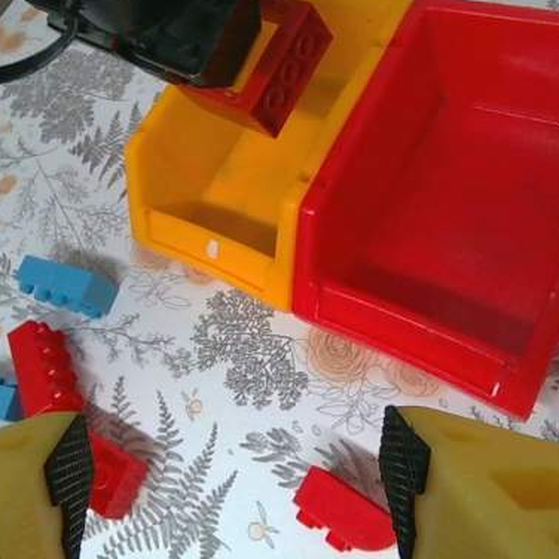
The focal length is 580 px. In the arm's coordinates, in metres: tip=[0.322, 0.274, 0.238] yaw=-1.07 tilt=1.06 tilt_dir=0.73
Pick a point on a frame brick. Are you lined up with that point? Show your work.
Frame brick: pixel (274, 60)
Where the gripper would land if lowered vertically: (414, 530)
Error right in the image ≈ -0.014 m
Error up in the image ≈ 0.190 m
Image right, in the arm's axes = (cos(yaw), sin(yaw)) = (cos(-1.07), sin(-1.07)) = (0.480, -0.877)
Image up, in the arm's axes = (-sin(yaw), cos(yaw)) = (0.877, 0.480)
Move = error right × image right + error up × image up = -0.014 × (0.480, -0.877) + 0.190 × (0.877, 0.480) = (0.160, 0.103) m
Goal = tip + move = (0.322, 0.274) + (0.160, 0.103) = (0.482, 0.377) m
Length of the move = √(0.160² + 0.103²) = 0.190 m
Lined up (within 0.02 m)? 0.190 ≥ 0.02, so no
